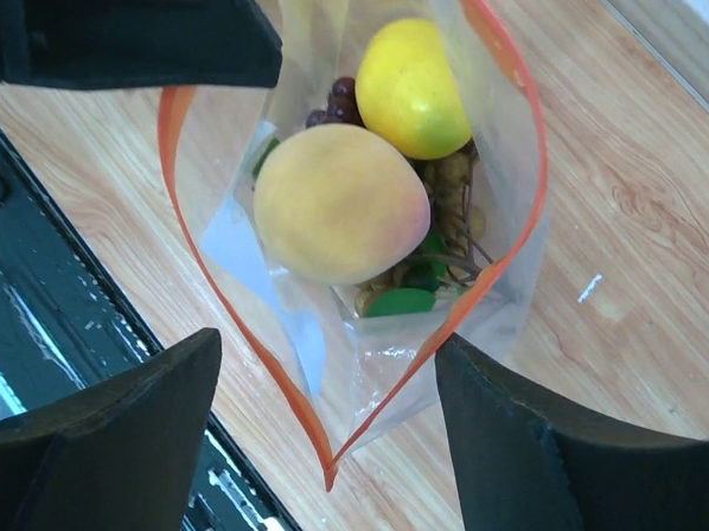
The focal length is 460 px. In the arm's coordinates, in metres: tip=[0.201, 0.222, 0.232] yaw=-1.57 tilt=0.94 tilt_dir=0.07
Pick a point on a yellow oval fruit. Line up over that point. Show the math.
Yellow oval fruit: pixel (406, 91)
Spot straight below the gripper: (363, 325)
Gap right in the picture ≈ 0.028 m
Gap up in the picture ≈ 0.113 m
Picture right, in the arm's axes = (cos(yaw), sin(yaw)) = (cos(-1.57), sin(-1.57)) = (0.001, -1.000)
Picture up, in the arm's axes = (-sin(yaw), cos(yaw)) = (1.000, 0.001)
Move = gap right × picture right + gap up × picture up = 0.028 × (0.001, -1.000) + 0.113 × (1.000, 0.001) = (0.113, -0.028) m
Goal = tip + move = (0.201, 0.222) + (0.113, -0.028) = (0.314, 0.194) m
Length of the move = √(0.113² + (-0.028)²) = 0.116 m
Lined up already (within 0.02 m)? 0.116 ≥ 0.02, so no
